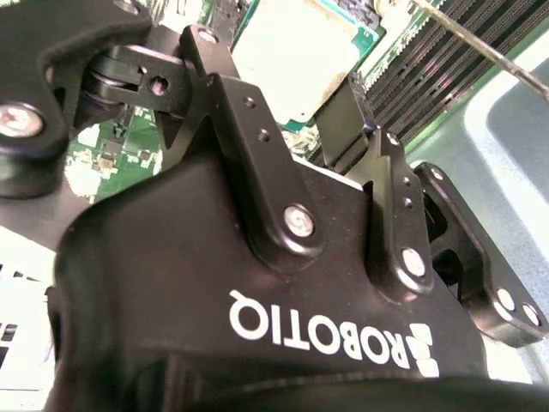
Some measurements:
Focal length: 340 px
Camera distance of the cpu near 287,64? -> 13.5 centimetres
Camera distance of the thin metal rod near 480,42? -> 9.6 centimetres
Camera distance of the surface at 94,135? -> 15.9 centimetres
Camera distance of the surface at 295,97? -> 15.2 centimetres
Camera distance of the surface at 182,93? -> 11.7 centimetres
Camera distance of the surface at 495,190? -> 13.9 centimetres
